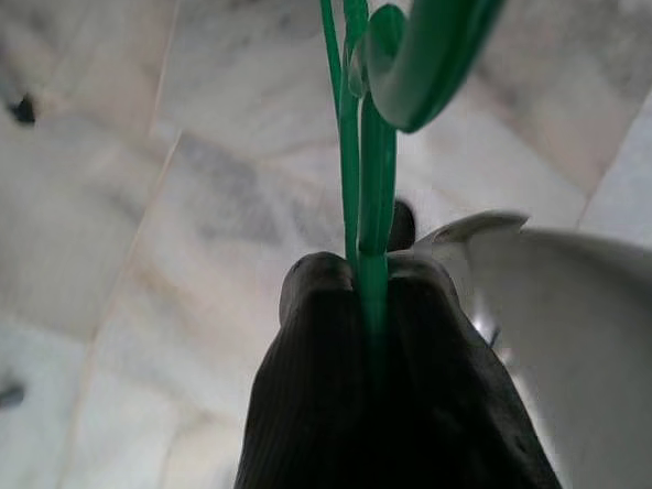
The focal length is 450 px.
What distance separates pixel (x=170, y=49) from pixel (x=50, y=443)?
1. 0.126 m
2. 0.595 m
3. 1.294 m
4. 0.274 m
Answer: 2
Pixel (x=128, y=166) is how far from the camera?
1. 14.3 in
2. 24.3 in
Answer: 2
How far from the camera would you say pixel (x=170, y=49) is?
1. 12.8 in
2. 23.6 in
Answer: 2
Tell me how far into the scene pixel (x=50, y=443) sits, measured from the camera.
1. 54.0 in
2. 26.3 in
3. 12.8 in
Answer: 2
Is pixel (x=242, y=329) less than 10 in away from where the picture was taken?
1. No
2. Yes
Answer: 1
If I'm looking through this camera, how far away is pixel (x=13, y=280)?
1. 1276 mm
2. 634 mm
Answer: 2
